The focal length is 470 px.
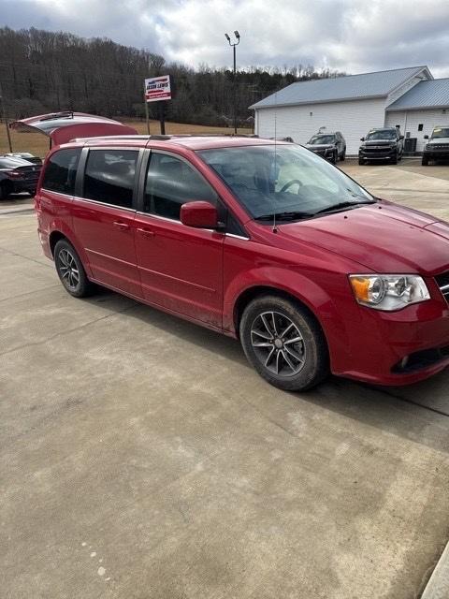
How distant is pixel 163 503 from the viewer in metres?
2.38

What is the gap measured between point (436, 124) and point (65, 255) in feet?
113

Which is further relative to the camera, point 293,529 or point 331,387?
point 331,387

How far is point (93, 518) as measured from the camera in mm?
2299

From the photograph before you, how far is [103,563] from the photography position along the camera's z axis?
2.05 m

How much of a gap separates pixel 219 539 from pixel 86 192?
371 centimetres

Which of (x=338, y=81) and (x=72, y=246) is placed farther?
(x=338, y=81)

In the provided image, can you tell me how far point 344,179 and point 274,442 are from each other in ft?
8.69

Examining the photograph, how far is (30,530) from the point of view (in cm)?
225

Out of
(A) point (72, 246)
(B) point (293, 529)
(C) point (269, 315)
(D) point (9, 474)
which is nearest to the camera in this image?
(B) point (293, 529)

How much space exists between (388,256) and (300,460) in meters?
1.32

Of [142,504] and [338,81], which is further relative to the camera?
[338,81]

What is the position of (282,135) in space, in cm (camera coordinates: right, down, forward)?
(513, -1441, 4100)

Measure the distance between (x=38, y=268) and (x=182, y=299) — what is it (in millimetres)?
4090

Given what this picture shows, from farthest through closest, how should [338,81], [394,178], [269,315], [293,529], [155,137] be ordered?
[338,81] > [394,178] > [155,137] > [269,315] > [293,529]

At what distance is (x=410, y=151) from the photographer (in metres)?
33.2

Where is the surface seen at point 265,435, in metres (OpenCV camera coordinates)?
(0.25, 0.84, 2.88)

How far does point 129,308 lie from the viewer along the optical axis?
16.9 feet

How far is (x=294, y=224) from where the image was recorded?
10.7 ft

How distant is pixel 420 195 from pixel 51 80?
76.8m

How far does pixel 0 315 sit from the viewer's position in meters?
5.14

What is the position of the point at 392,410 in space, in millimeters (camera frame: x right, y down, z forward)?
(1106, 730, 3076)

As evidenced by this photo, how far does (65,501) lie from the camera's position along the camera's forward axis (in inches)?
95.4
